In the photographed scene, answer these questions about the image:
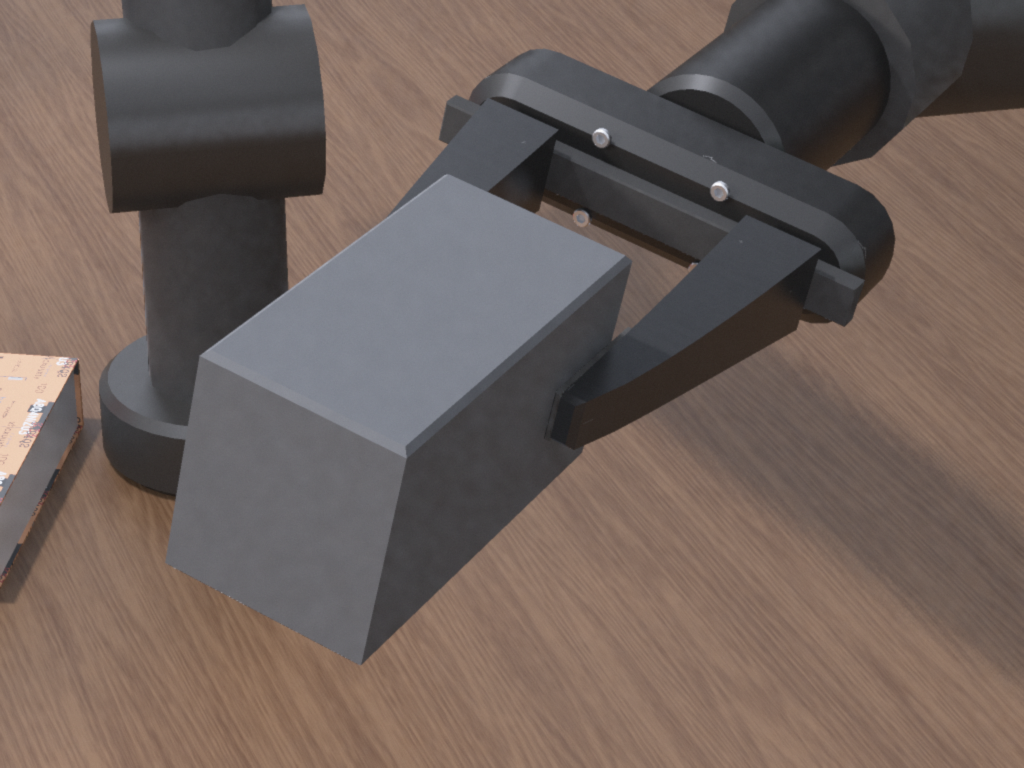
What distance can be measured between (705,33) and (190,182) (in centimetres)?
56.6

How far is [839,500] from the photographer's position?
1.197 m

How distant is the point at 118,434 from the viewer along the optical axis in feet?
3.926

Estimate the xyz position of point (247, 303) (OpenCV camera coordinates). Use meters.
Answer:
(-0.107, -0.033, 1.174)

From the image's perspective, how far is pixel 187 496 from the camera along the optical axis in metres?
0.608

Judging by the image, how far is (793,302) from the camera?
27.86 inches

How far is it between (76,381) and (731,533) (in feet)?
0.947

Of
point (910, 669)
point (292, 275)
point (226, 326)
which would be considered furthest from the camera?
point (292, 275)

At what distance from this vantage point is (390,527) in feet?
1.917

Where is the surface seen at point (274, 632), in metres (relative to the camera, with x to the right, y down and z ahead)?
(-0.091, 0.096, 1.111)

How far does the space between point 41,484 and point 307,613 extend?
60.7 cm

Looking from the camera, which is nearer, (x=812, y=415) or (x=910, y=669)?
(x=910, y=669)

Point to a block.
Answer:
[389, 414]

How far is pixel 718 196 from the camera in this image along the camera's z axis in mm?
720

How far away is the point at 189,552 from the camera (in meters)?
0.615

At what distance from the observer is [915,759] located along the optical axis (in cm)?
104.3

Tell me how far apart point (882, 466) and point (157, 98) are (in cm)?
34.4

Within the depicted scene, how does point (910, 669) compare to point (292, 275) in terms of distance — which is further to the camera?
point (292, 275)
